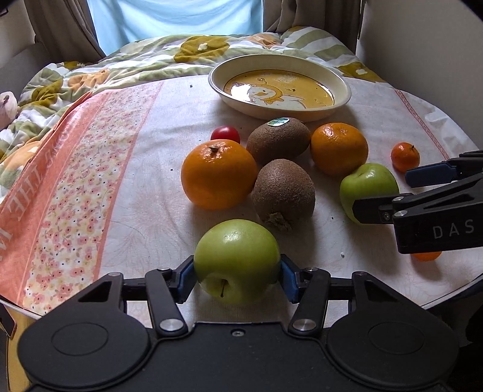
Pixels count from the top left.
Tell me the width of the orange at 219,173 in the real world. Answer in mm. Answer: Around 59 mm.
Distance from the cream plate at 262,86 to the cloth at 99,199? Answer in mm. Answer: Around 272 mm.
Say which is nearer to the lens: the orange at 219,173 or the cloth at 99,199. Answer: The orange.
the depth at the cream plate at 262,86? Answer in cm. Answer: Around 30.2 cm.
